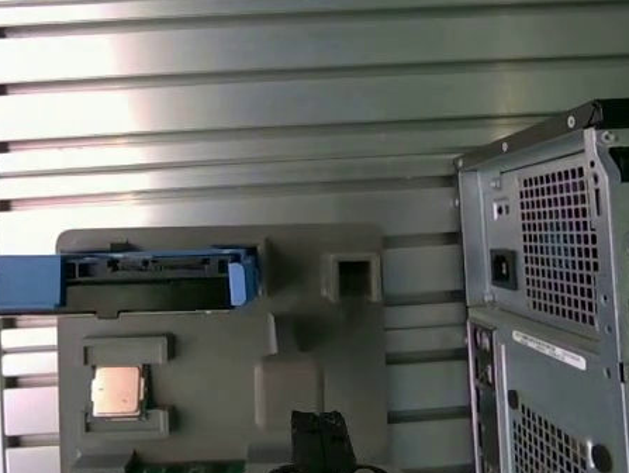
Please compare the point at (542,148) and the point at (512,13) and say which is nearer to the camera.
point at (542,148)
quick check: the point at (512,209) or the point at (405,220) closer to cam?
point at (512,209)
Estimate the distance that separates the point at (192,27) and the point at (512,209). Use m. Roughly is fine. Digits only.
0.24
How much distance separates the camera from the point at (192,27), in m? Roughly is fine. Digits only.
0.37
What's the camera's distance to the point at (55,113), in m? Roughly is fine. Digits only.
0.37
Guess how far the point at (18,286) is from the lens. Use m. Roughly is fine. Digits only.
0.21
